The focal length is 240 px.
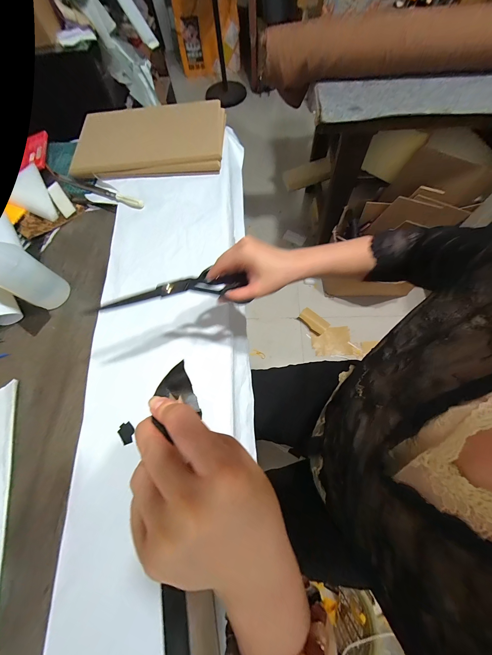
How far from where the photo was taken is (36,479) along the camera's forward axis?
384mm

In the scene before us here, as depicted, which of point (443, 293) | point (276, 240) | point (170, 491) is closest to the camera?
point (170, 491)

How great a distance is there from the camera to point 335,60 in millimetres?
747

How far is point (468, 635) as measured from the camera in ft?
0.50

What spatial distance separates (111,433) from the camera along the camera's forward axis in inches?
16.06

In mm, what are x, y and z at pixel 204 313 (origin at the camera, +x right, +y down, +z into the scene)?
(-82, -27, 481)

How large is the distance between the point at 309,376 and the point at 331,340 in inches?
25.96

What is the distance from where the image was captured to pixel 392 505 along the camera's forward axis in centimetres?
21.1

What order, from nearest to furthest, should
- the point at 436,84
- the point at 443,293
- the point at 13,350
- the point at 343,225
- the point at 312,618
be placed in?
the point at 312,618
the point at 443,293
the point at 13,350
the point at 436,84
the point at 343,225

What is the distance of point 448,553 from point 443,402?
0.11m

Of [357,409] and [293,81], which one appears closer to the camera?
[357,409]

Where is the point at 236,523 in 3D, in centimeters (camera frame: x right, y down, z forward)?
(-0.5, 10.9, 13.4)

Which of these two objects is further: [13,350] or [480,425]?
[13,350]

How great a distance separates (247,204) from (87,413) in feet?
4.91

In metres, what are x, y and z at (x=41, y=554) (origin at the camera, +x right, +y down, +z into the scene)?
(-0.295, 0.329, 0.349)

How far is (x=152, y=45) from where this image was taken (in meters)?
1.11

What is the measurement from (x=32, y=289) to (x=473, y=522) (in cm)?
66.0

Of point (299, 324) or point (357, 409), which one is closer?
point (357, 409)

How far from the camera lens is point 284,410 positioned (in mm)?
547

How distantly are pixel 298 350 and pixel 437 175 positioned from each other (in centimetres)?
86.3

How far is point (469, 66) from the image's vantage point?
70.4 cm

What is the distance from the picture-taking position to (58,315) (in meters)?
0.51

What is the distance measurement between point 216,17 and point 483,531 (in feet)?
8.96
